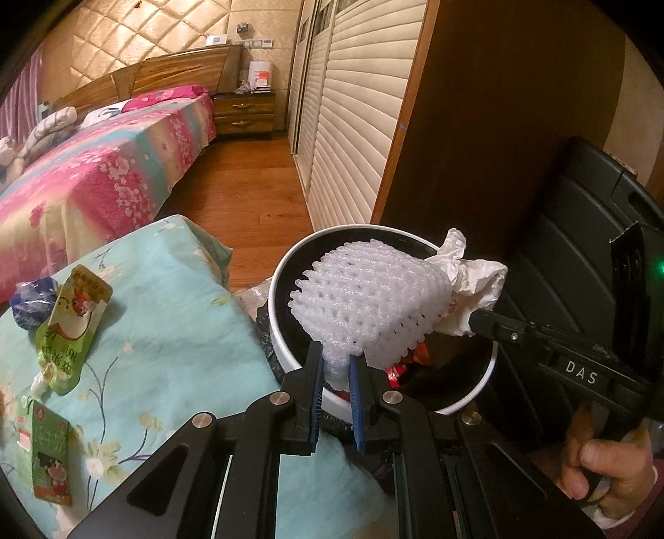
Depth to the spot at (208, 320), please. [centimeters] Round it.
Depth: 20 centimeters.

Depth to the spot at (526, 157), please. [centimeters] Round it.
Depth: 31 centimeters.

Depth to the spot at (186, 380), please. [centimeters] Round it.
Depth: 17 centimeters.

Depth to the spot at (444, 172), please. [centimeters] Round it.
Depth: 32 centimeters.

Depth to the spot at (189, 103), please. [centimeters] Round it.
Depth: 110 centimeters.

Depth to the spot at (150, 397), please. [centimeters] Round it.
Depth: 15 centimeters.

